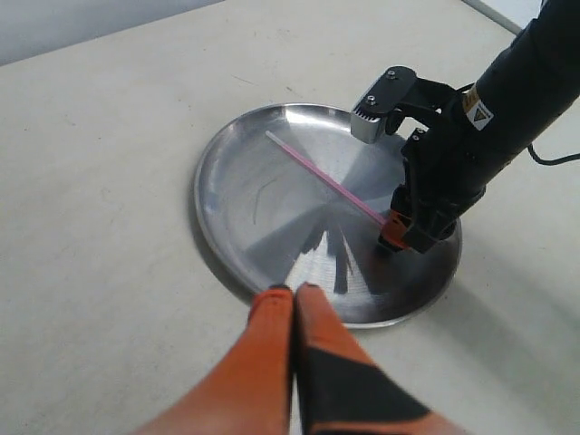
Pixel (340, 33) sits 63.8 cm from the camera.
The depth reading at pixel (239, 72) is 54.4 cm.
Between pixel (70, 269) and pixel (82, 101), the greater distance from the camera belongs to pixel (82, 101).
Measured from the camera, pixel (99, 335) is 32.8 cm away.
